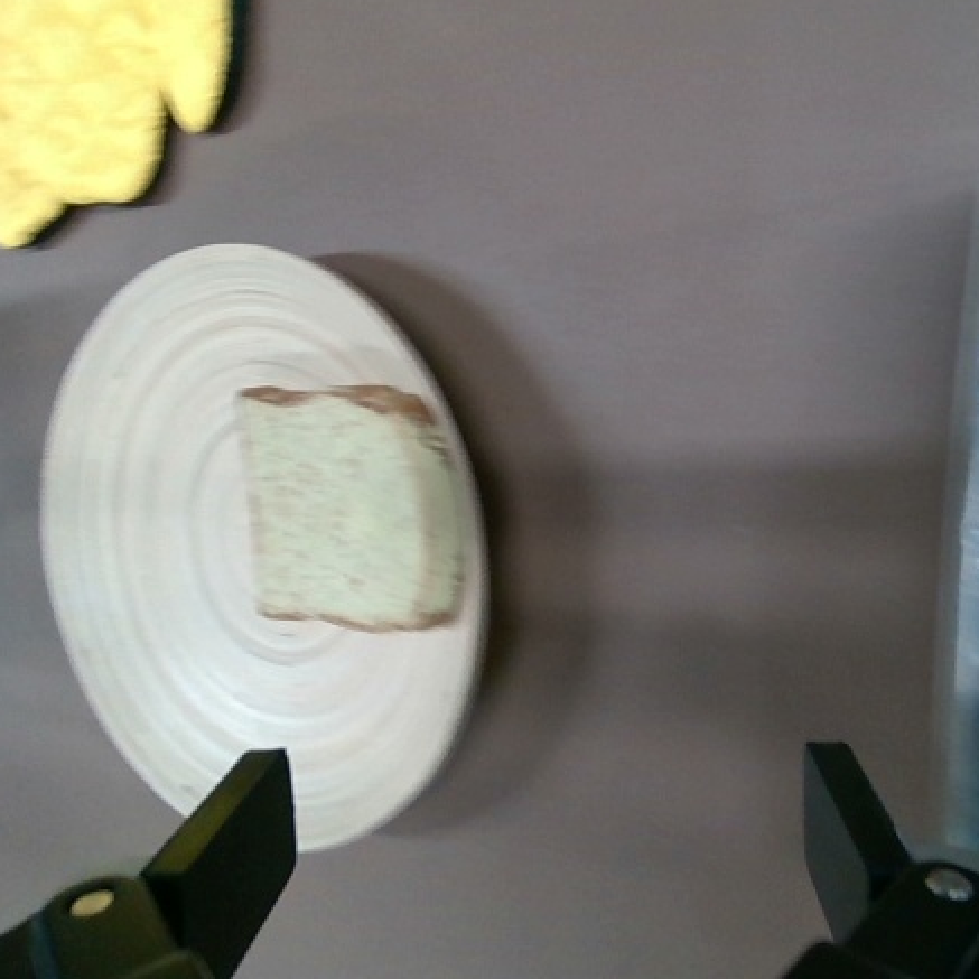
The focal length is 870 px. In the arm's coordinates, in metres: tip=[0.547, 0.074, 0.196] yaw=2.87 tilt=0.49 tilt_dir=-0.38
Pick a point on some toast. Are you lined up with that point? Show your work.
Toast: at (348, 511)
Going straight down, the gripper lands at: (813, 563)
Gap right in the picture ~ -0.196 m
Gap up in the picture ~ 0.017 m
Picture right, in the arm's axes = (cos(yaw), sin(yaw)) = (cos(2.87), sin(2.87)) = (-0.963, 0.268)
Picture up, in the arm's axes = (-sin(yaw), cos(yaw)) = (-0.268, -0.963)
Move = gap right * picture right + gap up * picture up = -0.196 * (-0.963, 0.268) + 0.017 * (-0.268, -0.963) = (0.184, -0.069) m
Target = tip + move = (0.547, 0.074) + (0.184, -0.069) = (0.731, 0.005) m
Length of the move = sqrt(0.184**2 + (-0.069)**2) = 0.197 m
Lined up (within 0.02 m)? 0.197 >= 0.02, so no
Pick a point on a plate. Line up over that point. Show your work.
Plate: at (142, 579)
Going straight down, the gripper lands at: (813, 563)
Gap right in the picture ~ -0.372 m
Gap up in the picture ~ -0.032 m
Picture right, in the arm's axes = (cos(yaw), sin(yaw)) = (cos(2.87), sin(2.87)) = (-0.963, 0.268)
Picture up, in the arm's axes = (-sin(yaw), cos(yaw)) = (-0.268, -0.963)
Move = gap right * picture right + gap up * picture up = -0.372 * (-0.963, 0.268) + (-0.032) * (-0.268, -0.963) = (0.367, -0.069) m
Target = tip + move = (0.547, 0.074) + (0.367, -0.069) = (0.914, 0.005) m
Length of the move = sqrt(0.367**2 + (-0.069)**2) = 0.373 m
Lined up before the move (within 0.02 m)? 0.373 >= 0.02, so no
